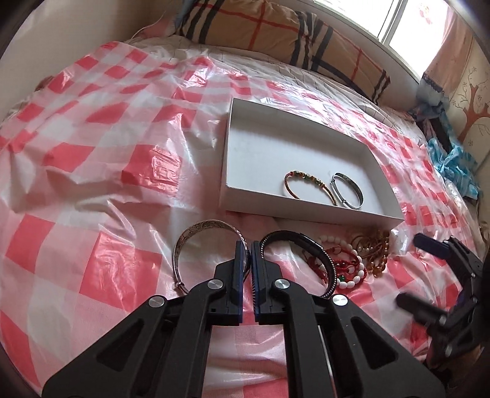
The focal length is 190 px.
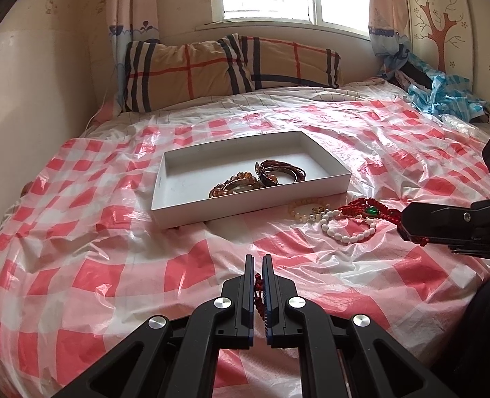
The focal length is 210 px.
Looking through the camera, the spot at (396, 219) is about 97 millimeters away.
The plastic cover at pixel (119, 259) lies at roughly 221 millimeters from the camera.
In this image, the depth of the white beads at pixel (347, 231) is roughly 233 millimeters.
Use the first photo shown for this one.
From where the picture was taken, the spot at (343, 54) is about 665 millimeters away.
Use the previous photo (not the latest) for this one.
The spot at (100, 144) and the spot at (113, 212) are 100 millimeters apart.
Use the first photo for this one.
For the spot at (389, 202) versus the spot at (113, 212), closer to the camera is the spot at (113, 212).
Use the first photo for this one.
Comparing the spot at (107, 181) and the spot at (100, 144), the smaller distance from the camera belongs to the spot at (107, 181).
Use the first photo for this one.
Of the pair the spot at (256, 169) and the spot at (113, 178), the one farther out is the spot at (256, 169).
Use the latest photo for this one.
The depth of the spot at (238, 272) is 175 millimeters.
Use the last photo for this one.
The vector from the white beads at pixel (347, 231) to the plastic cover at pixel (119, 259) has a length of 285 millimeters.
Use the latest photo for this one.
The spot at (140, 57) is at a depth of 748 millimeters.
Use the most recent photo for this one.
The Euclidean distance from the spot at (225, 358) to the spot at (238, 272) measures 77 millimeters.
